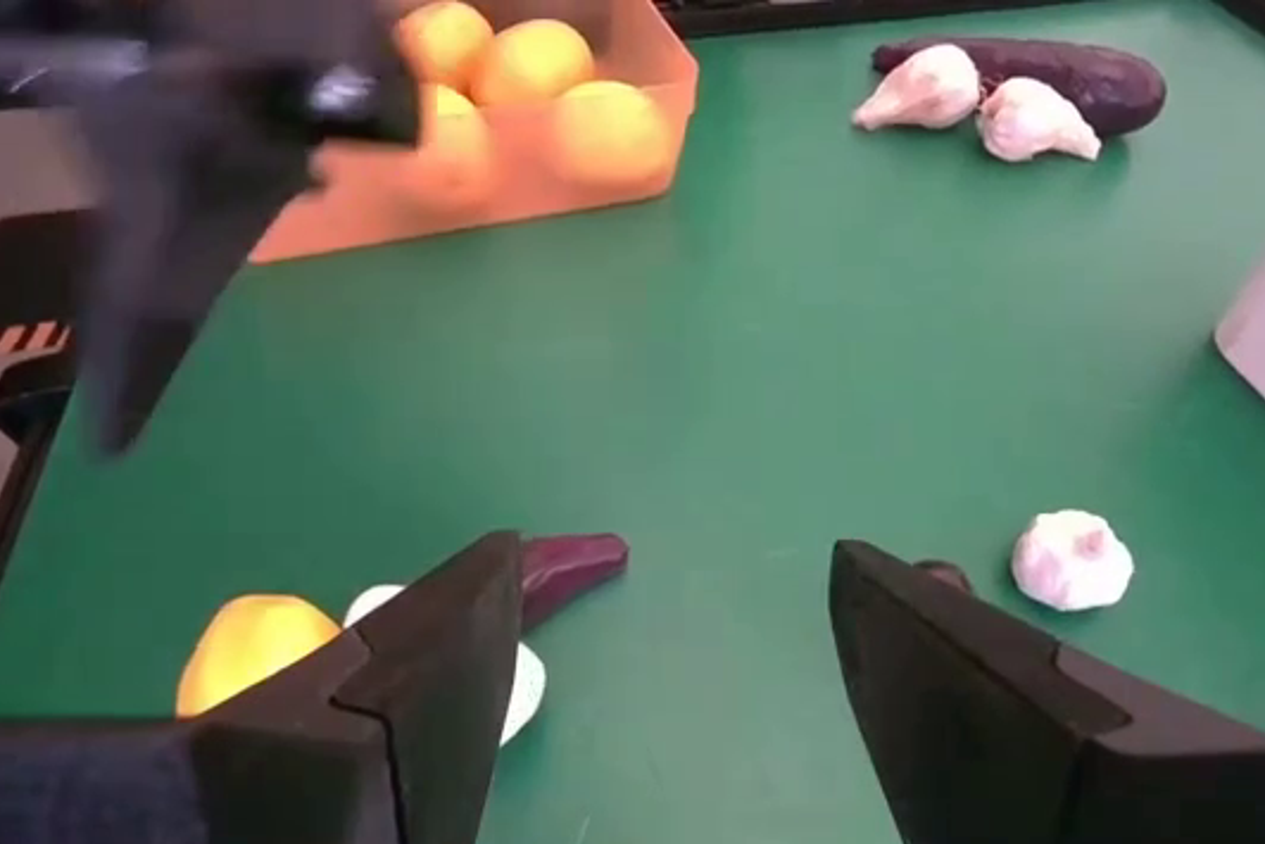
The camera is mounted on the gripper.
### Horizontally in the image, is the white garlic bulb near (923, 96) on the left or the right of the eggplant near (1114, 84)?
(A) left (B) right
A

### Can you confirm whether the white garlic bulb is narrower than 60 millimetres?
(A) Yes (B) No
A

